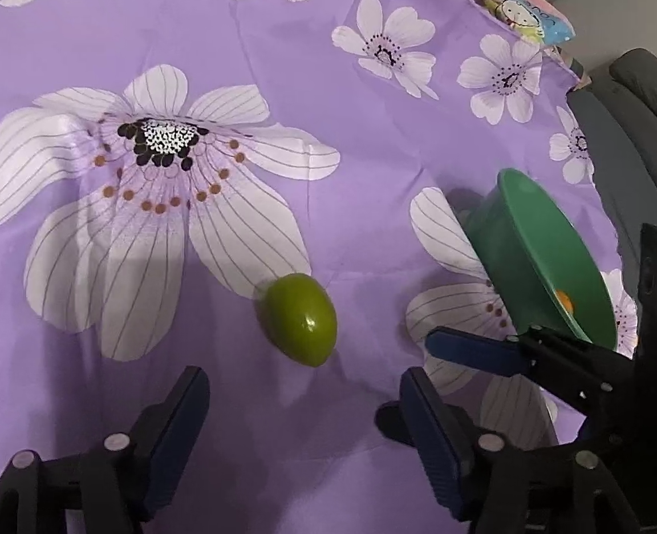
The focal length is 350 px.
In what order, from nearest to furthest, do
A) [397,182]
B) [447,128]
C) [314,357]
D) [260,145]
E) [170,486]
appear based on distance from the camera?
[170,486] < [314,357] < [260,145] < [397,182] < [447,128]

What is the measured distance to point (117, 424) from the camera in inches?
4.43

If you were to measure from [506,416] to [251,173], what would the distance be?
0.772 feet

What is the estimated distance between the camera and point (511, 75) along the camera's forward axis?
607mm

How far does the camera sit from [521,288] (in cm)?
23.1

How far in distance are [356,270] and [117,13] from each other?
0.380m

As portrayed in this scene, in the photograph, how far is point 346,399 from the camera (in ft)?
0.580

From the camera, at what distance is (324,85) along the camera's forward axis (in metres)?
0.351

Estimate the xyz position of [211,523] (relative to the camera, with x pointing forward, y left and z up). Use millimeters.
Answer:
(110, 47, -106)

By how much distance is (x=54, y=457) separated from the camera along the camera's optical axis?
0.073 meters

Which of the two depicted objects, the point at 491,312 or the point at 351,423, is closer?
the point at 351,423

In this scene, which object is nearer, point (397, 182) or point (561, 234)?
point (397, 182)

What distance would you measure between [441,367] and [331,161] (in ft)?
0.521

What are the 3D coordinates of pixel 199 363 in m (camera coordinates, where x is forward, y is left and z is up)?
(0.148, 0.059, -0.044)

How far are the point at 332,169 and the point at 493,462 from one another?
0.207 m

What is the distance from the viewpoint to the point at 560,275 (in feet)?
1.168

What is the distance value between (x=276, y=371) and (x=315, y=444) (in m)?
0.041

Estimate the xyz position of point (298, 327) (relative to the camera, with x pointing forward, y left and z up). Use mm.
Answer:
(159, 14, -28)

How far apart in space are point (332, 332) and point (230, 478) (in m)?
0.084

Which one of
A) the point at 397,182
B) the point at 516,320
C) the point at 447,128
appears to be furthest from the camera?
the point at 447,128

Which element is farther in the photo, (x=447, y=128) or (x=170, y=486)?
(x=447, y=128)

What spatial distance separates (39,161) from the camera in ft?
0.394

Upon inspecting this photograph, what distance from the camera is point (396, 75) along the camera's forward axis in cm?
51.3
